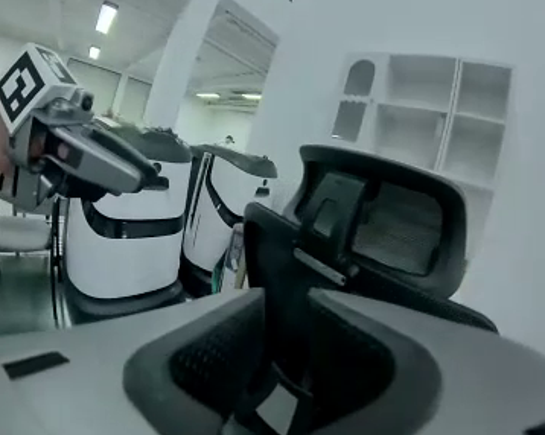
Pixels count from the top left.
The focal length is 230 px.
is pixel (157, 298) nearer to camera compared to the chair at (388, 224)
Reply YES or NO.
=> NO
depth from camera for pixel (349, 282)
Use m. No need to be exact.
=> I'd say 0.30 m.
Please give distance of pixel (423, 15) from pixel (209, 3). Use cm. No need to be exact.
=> Around 161 cm, point to point.
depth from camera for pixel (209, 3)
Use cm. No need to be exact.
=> Depth: 134 cm.
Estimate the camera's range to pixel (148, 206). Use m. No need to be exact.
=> Roughly 1.03 m.
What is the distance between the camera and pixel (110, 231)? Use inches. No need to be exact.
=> It's roughly 36 in from the lens.
